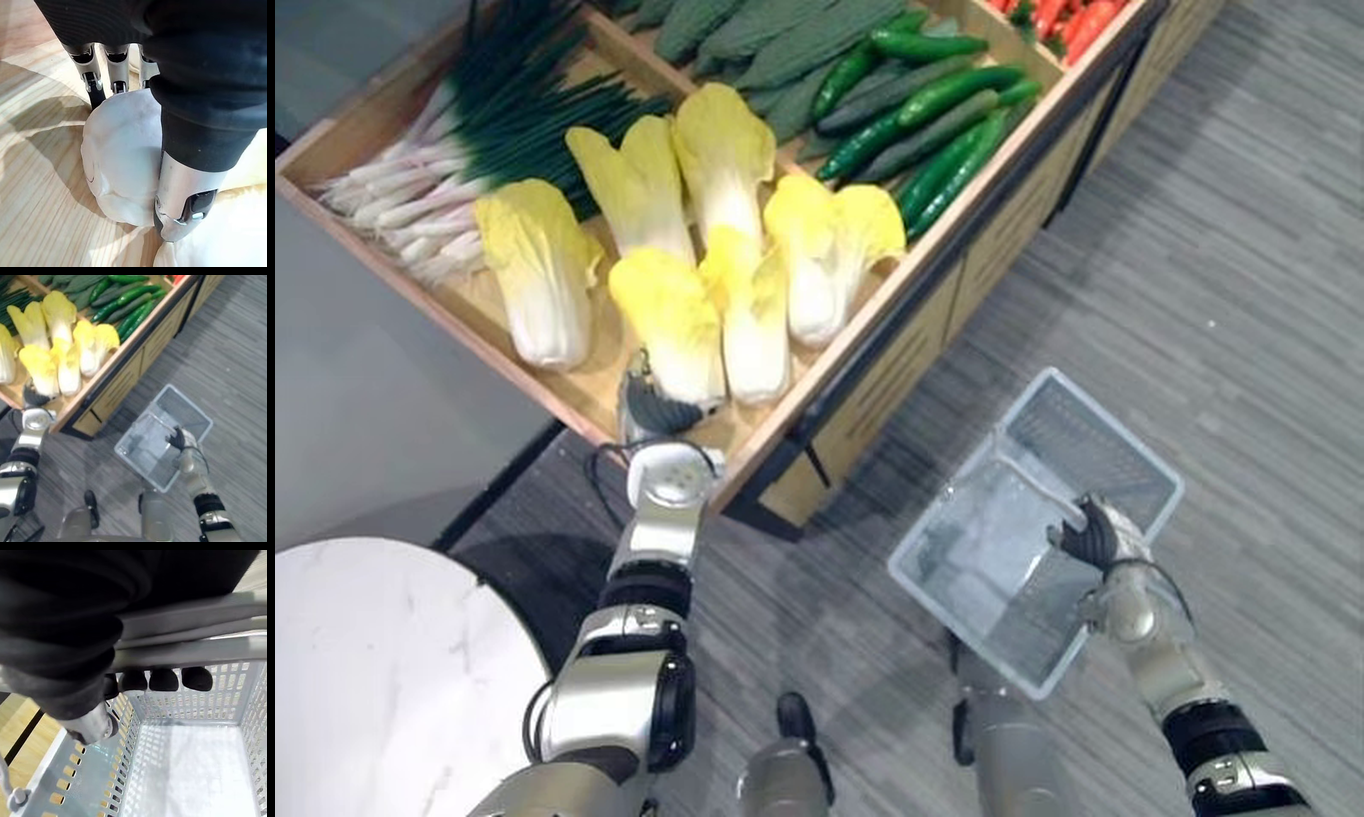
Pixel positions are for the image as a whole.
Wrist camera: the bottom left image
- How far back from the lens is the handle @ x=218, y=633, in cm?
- It's 7.3cm away.
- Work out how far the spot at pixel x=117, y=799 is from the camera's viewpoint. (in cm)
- Close to 28.8cm.
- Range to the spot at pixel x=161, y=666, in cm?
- The depth is 8.7cm.
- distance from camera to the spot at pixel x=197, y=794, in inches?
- It's 11.0in away.
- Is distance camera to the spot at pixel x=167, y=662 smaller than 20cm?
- Yes
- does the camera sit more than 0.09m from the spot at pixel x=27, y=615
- No
